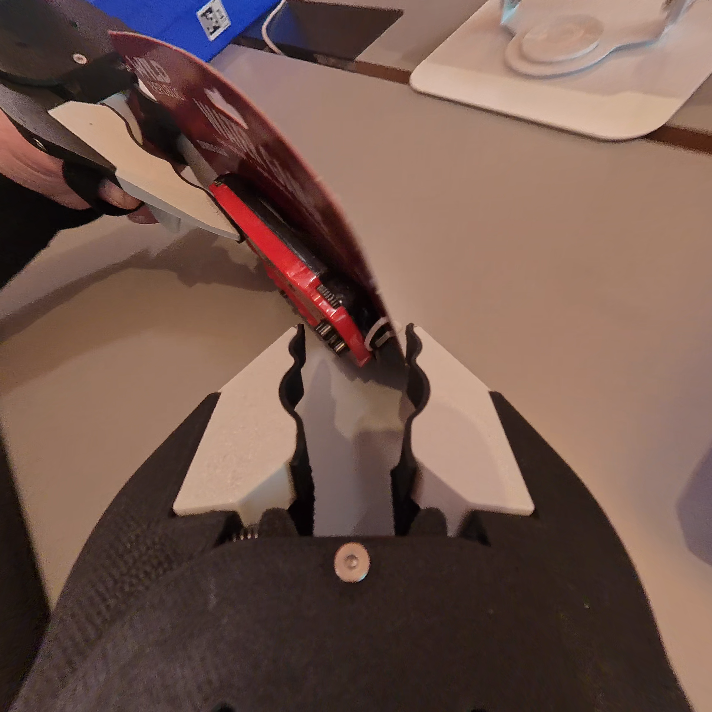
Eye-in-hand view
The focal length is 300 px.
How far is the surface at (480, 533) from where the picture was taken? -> 0.060 m
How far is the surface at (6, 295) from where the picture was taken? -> 0.347 m
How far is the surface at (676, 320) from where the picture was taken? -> 0.167 m
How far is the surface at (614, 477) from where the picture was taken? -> 0.148 m
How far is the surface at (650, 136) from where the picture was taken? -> 0.214 m
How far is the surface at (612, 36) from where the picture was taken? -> 0.249 m
